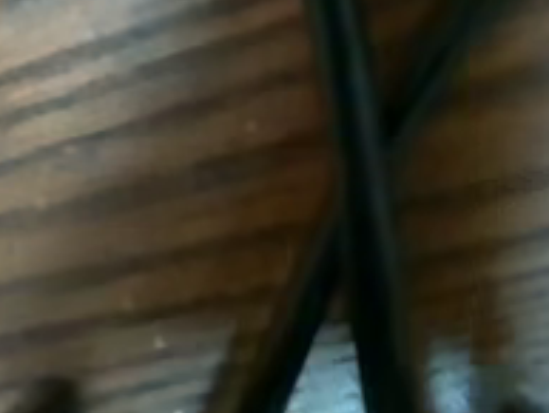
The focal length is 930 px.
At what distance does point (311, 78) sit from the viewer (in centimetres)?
8.6

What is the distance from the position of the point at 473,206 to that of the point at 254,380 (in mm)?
30

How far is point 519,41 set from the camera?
0.082 m

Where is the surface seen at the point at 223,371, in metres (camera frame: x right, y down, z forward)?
(-0.005, 0.017, 0.100)

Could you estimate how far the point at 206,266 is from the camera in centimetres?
9.6

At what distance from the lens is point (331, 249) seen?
0.093 meters

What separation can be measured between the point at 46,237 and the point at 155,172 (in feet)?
0.046

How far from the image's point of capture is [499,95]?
8.5cm

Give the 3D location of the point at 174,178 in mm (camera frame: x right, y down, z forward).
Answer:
(-10, -3, 92)

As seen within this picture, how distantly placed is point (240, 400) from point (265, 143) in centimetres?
2.9

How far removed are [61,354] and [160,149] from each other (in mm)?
27

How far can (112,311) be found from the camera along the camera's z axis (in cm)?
9.9

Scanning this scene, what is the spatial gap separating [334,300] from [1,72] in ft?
0.131

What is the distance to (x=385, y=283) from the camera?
93 millimetres

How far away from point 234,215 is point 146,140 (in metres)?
0.011

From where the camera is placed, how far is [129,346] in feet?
0.329

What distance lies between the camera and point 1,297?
100 millimetres

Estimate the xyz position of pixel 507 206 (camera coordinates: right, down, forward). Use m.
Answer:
(0.022, 0.000, 0.089)

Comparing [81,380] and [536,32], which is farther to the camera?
[81,380]
